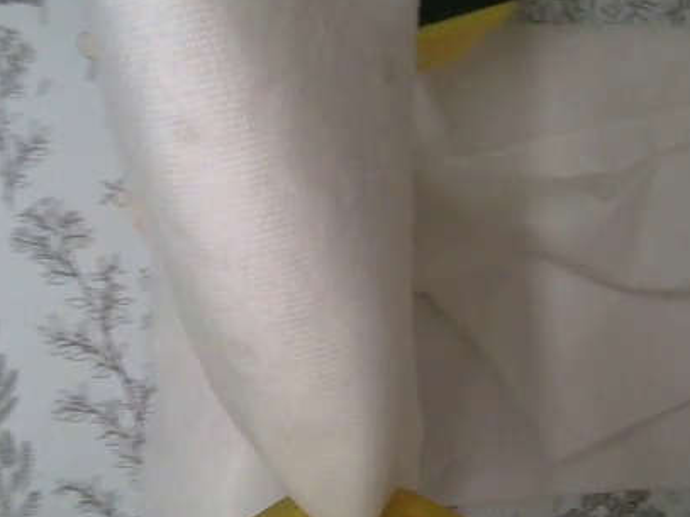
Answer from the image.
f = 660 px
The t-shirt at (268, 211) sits 7 centimeters from the camera.
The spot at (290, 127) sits 7 centimeters from the camera.
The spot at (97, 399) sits 23 centimeters from the camera.
